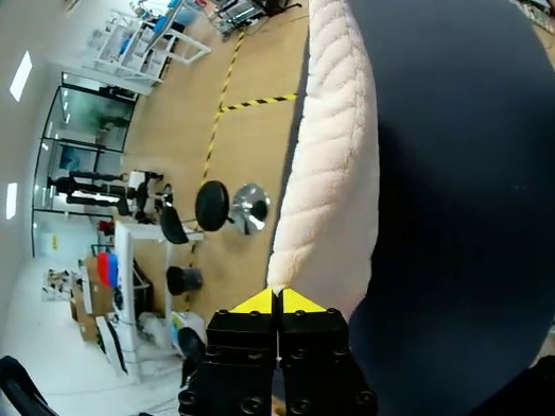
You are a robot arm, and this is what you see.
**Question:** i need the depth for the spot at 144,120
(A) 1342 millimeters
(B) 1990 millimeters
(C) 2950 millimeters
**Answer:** (C)

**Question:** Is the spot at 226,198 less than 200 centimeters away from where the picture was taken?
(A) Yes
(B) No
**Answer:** (A)

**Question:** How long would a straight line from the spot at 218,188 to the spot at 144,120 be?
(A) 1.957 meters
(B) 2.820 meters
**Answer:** (B)

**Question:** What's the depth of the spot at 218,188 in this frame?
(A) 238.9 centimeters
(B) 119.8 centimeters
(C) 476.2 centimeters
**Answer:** (B)

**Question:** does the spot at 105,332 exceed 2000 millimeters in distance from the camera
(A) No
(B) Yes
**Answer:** (A)

